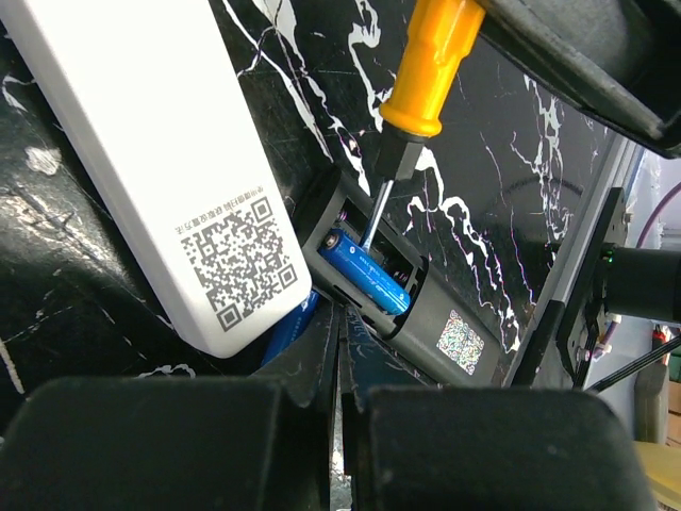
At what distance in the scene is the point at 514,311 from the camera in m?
0.278

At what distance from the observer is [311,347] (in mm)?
99

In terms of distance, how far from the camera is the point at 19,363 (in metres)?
0.089

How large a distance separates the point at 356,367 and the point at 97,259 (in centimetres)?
6.6

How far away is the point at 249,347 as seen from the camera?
0.131m

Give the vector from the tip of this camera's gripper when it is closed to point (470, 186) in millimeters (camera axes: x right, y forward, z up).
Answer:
(70, 71, 58)

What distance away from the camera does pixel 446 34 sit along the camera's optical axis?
0.104 m

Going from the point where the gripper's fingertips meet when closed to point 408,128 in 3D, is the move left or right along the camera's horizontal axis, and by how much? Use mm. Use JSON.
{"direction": "right", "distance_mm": 20}

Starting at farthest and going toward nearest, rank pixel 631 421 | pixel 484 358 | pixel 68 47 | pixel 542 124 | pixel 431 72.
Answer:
pixel 631 421 > pixel 542 124 > pixel 484 358 > pixel 431 72 > pixel 68 47

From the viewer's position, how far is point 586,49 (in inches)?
4.25

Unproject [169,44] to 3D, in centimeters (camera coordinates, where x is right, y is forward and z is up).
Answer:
(-3.6, 8.6, 4.5)

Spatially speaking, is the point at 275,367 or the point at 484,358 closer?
the point at 275,367

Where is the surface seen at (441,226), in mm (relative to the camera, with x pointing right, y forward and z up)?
(48, 203, 16)

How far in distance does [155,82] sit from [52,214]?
3.7cm

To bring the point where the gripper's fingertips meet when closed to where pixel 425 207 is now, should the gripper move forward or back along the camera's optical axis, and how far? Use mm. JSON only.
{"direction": "forward", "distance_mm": 43}

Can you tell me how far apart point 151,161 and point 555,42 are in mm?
102

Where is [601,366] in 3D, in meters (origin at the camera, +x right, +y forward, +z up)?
(0.292, 0.462, -0.121)

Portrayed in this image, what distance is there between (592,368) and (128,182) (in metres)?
0.476

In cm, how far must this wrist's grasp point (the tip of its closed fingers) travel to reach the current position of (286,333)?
2.5

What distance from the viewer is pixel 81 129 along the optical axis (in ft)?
0.266

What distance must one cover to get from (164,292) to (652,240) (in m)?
0.703

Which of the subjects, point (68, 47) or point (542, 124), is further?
point (542, 124)

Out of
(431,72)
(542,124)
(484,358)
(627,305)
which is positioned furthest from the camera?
(627,305)

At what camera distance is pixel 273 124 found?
12.9cm

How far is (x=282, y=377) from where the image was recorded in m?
0.081

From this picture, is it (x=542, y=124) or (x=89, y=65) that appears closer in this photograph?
(x=89, y=65)

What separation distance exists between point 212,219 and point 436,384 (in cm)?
13.7
